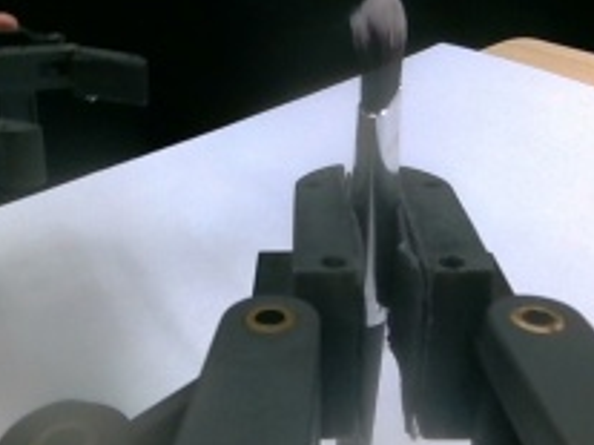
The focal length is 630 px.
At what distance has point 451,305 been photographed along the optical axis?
76 millimetres

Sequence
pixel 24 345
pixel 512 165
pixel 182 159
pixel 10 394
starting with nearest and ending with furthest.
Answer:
pixel 10 394 < pixel 24 345 < pixel 512 165 < pixel 182 159

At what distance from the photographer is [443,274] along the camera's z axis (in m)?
0.074

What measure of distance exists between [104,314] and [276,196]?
13.9 centimetres

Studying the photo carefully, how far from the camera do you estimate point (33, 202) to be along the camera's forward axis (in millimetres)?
508

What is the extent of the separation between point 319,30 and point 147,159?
58.6cm

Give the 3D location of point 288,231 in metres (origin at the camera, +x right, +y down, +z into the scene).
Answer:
(-0.005, 0.005, 0.399)

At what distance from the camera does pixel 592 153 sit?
1.306 ft

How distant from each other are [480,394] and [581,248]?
27.9cm

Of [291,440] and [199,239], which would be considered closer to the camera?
[291,440]

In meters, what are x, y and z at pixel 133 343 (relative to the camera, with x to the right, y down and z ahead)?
(-0.087, 0.064, 0.339)

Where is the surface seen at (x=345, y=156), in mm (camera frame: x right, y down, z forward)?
(37, -50, 465)

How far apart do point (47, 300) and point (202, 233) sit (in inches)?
4.02

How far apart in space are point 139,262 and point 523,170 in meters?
0.254

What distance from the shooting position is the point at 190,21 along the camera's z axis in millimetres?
930

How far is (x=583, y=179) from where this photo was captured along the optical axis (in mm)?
376

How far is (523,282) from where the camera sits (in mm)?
315

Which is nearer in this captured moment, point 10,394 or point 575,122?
point 10,394

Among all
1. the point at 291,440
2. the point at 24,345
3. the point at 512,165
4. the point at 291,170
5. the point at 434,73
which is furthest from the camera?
the point at 434,73

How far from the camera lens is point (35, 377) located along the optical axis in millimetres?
332

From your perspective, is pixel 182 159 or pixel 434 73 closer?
pixel 182 159

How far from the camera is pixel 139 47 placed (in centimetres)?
91.5

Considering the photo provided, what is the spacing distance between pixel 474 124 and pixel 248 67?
0.601 metres
